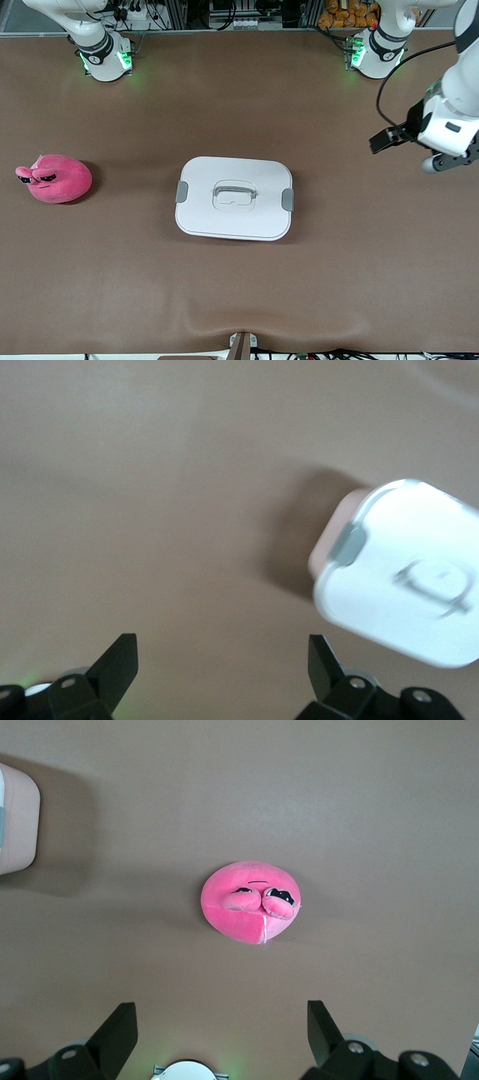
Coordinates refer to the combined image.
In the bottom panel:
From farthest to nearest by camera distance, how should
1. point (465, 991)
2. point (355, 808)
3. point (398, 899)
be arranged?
point (465, 991) → point (398, 899) → point (355, 808)

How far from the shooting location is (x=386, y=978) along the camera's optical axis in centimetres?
67.3

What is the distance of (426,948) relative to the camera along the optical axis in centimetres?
65.9

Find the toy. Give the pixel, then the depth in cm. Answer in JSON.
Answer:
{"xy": [251, 911], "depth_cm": 47.1}

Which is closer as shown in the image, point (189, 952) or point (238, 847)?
point (238, 847)

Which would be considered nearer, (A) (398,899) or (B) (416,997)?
(A) (398,899)

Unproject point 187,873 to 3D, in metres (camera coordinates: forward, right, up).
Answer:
(0.618, -0.115, 0.059)

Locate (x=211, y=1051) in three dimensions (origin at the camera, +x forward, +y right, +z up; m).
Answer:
(0.709, -0.073, -0.370)

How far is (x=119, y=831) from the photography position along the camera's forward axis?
59.7 centimetres

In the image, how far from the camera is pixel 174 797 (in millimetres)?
585

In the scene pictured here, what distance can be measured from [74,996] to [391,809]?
0.818 meters

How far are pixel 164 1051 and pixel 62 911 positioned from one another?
410 millimetres

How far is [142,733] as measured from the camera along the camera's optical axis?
0.559 meters

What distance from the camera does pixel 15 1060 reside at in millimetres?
101

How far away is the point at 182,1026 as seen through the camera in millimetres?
693

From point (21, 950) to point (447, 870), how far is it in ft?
3.148

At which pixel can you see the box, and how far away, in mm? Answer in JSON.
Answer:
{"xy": [17, 829], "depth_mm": 547}

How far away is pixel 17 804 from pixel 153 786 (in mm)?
251

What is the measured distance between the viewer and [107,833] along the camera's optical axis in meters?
0.598
